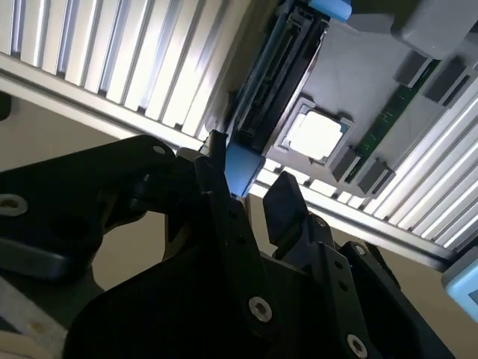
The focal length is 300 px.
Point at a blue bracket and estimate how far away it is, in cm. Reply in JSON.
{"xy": [340, 13], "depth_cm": 11.3}
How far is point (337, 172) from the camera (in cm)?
31.7
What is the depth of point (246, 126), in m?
0.148
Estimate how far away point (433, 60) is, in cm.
25.0
